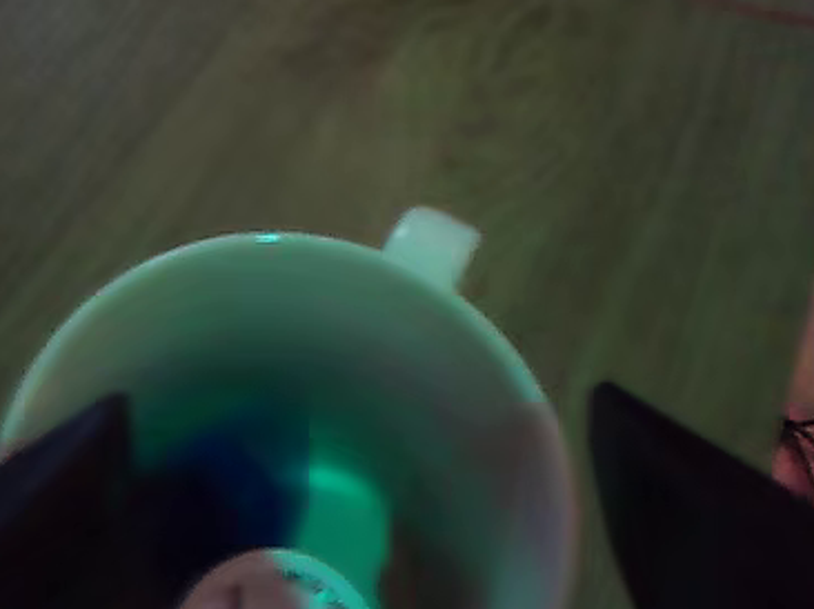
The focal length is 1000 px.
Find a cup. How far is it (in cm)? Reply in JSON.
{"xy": [381, 432], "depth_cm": 18.5}
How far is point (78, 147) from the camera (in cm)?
26.5
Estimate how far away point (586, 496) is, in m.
0.23
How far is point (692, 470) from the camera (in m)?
0.10
